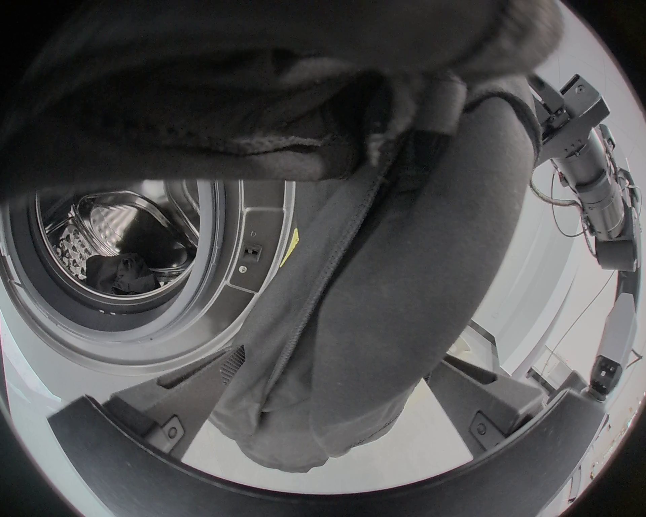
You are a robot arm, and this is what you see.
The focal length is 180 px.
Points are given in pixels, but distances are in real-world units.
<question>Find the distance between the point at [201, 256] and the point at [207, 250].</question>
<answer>Just about 0.9 centimetres.</answer>
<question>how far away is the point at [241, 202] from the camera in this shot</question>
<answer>Looks like 15.5 centimetres.</answer>
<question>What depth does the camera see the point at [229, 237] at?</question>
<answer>The camera is 16.3 centimetres from the point at [229, 237].</answer>
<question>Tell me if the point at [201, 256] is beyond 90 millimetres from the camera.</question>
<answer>Yep</answer>
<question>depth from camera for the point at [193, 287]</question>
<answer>It's roughly 16.2 centimetres from the lens.</answer>
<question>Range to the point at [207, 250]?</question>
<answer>15.3 centimetres from the camera.</answer>
